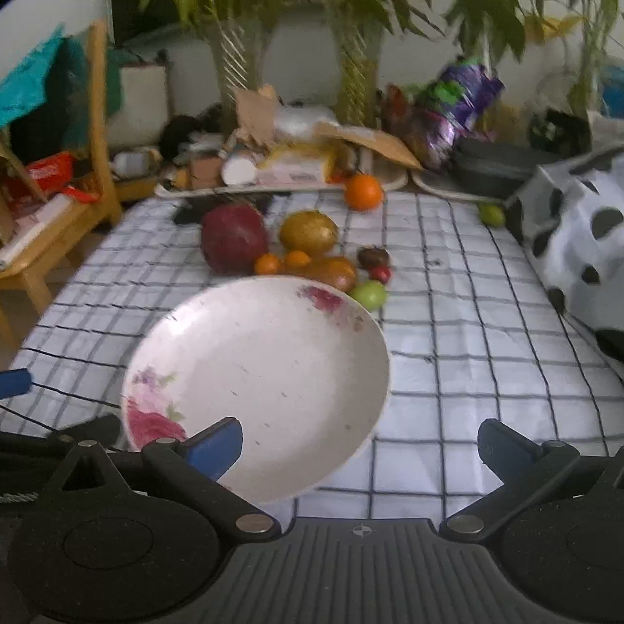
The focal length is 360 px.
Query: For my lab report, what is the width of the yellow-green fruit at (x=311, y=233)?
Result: ~60 mm
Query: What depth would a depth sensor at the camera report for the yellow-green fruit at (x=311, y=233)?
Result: ~353 mm
